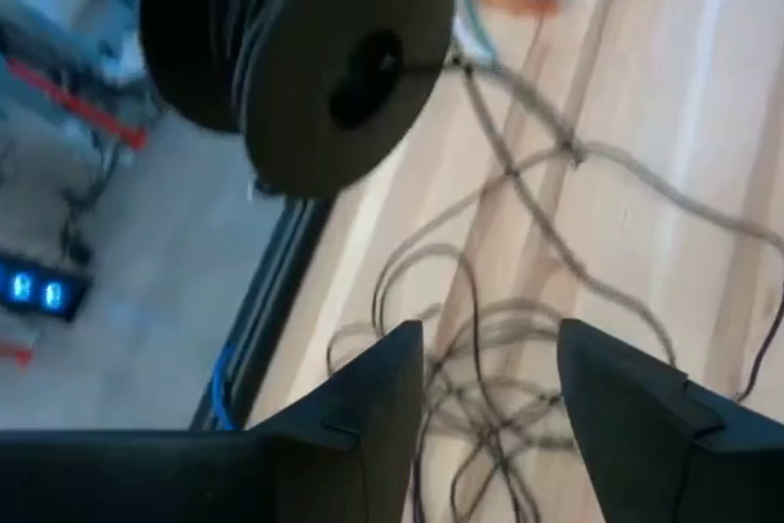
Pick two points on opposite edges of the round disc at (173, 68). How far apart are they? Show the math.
Physical size: about 1.4 cm
Opposite edges: (148, 73), (215, 62)
Size in the image = sqrt((215 - 148)^2 + (73 - 62)^2) = 68 px
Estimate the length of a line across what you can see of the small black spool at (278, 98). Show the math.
Physical size: about 6.3 cm
Opposite edges: (163, 98), (427, 98)
Size in the image = 427 - 163 = 264 px
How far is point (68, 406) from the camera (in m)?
1.950
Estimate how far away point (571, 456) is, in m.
0.250
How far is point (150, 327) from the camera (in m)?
1.906
